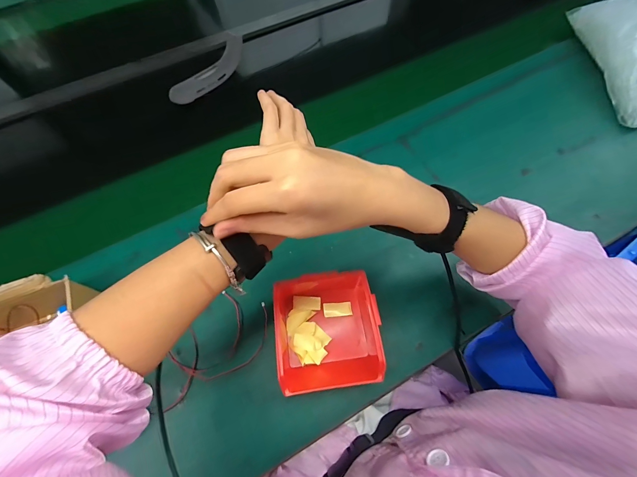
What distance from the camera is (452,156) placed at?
68.5 centimetres

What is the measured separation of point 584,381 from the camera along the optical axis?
0.237 meters

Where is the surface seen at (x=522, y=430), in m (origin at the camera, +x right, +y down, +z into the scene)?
(0.177, 0.166, 0.248)

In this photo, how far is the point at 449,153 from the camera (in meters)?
0.687

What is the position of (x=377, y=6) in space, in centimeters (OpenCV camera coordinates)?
(33.1, -130.2, 160.3)

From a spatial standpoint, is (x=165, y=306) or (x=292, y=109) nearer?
(x=165, y=306)

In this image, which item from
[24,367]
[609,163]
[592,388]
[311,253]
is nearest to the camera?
[24,367]

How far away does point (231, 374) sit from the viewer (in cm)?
39.2

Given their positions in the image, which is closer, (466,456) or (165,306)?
(165,306)

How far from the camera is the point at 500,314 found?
0.409m

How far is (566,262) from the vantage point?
0.268 metres

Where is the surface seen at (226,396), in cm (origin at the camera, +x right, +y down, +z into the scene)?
(-12.2, 21.2, 38.3)

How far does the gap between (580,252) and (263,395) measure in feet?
1.295

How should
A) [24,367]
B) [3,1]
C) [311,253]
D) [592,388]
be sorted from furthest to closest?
[3,1], [311,253], [592,388], [24,367]

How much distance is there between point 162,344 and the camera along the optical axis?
0.640 feet

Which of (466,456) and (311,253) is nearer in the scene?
(466,456)

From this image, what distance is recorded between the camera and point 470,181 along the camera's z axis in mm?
669

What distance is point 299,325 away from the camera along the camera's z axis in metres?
0.398

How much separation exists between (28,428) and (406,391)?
46.6 centimetres

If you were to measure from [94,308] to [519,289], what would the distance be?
362mm

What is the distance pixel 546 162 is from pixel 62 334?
2.321ft

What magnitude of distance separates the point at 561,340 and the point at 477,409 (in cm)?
10.9

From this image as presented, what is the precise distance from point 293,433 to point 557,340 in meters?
0.322
